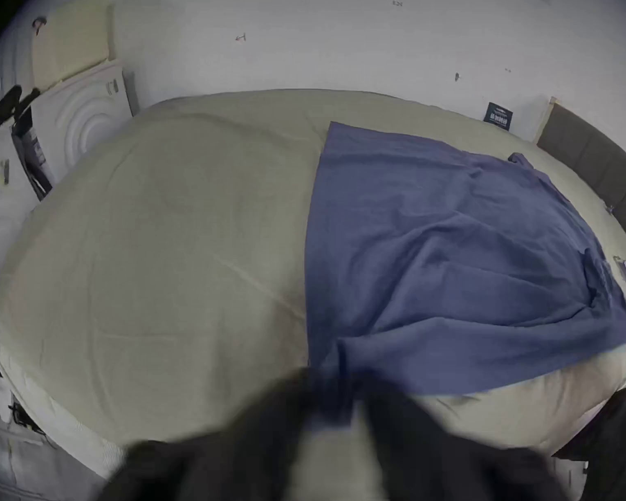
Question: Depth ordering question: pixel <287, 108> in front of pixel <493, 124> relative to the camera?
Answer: Yes.

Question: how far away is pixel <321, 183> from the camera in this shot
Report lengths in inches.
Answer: 11.2 inches.

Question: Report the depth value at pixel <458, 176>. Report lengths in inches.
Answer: 12.1 inches.

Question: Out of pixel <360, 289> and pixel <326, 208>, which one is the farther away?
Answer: Pixel <326, 208>.

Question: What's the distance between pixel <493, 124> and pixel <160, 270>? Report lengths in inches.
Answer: 57.3 inches.

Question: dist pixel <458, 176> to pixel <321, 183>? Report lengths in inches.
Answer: 8.6 inches.

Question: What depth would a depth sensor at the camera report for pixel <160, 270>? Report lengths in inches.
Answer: 7.8 inches.

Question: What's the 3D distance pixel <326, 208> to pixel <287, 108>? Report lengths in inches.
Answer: 18.7 inches.

